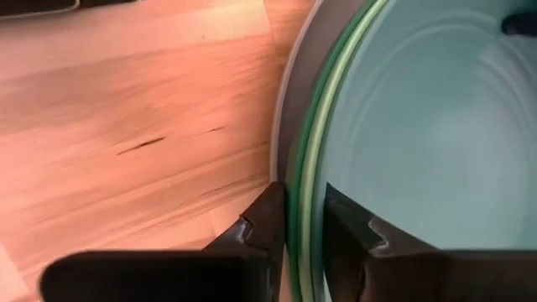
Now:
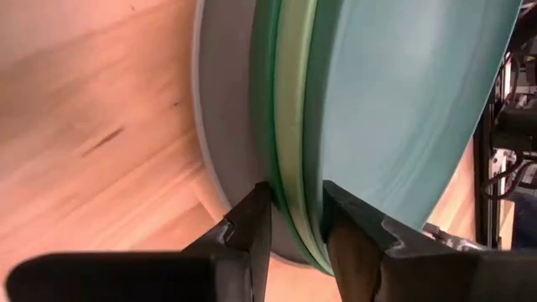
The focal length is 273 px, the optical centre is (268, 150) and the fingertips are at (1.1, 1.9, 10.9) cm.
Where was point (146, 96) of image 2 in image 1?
[195, 113]
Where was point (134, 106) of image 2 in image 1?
[182, 119]
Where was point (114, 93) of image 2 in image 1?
[167, 104]
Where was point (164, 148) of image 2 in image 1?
[199, 165]
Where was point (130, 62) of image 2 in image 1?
[190, 81]
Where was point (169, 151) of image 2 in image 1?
[202, 170]
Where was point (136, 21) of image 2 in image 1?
[204, 48]
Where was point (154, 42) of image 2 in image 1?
[216, 69]
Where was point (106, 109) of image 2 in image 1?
[156, 116]
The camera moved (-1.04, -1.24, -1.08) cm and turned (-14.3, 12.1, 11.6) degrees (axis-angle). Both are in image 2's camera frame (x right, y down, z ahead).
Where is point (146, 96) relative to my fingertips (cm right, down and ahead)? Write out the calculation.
In image 1: (195, 113)
Lens distortion: small
With the camera's turn undone = (195, 113) rotated by (14.3, -12.1, -11.6) degrees = (107, 58)
Disparity in x = 107 - 146 = -39 px
Pixels from centre = 107 - 268 = -161 px
Depth = (focal length × move right - pixels from centre × move ahead) / disparity = (273 × (-1.04) - (-161) × (-1.08)) / (-39) = (-283.92 - 173.88) / (-39) = -457.8 / (-39) = 11.7 cm
Right of the camera = (x - centre x) × depth / focal length = (146 - 268) × 11.7 / 273 = -5.2 cm
Down from the camera = (y - centre y) × depth / focal length = (96 - 150) × 11.7 / 273 = -2.3 cm
Offset = (right, down, depth) - fingertips = (-5.2, -2.3, 11.7) - (1.1, 1.9, 10.9) = (-6.3, -4.2, 0.8) cm
Between the fingers? no
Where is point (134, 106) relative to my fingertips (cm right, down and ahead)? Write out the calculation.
In image 1: (182, 119)
Lens distortion: small
With the camera's turn undone = (182, 119) rotated by (14.3, -12.1, -11.6) degrees = (93, 68)
Disparity in x = 93 - 134 = -41 px
Pixels from centre = 93 - 268 = -175 px
Depth = (focal length × move right - pixels from centre × move ahead) / disparity = (273 × (-1.04) - (-175) × (-1.08)) / (-41) = (-283.92 - 189) / (-41) = -472.92 / (-41) = 11.5 cm
Right of the camera = (x - centre x) × depth / focal length = (134 - 268) × 11.5 / 273 = -5.6 cm
Down from the camera = (y - centre y) × depth / focal length = (106 - 150) × 11.5 / 273 = -1.9 cm
Offset = (right, down, depth) - fingertips = (-5.6, -1.9, 11.5) - (1.1, 1.9, 10.9) = (-6.7, -3.8, 0.6) cm
Between the fingers? no
